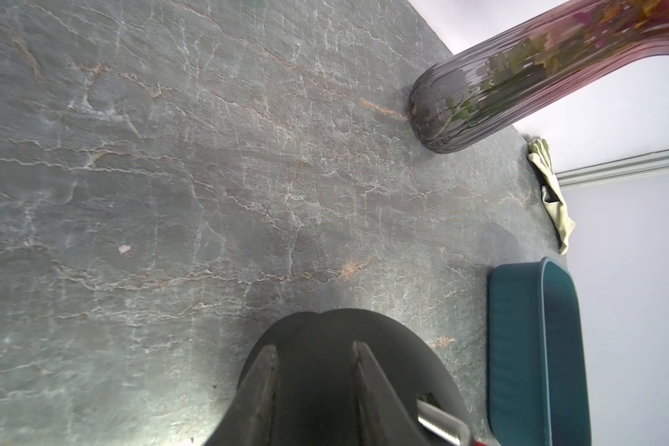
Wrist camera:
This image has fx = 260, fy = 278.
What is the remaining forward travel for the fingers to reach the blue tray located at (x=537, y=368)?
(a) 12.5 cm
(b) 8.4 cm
a
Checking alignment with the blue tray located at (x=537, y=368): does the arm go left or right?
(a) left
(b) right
b
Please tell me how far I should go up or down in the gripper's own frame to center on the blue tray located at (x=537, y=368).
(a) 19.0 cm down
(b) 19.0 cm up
a
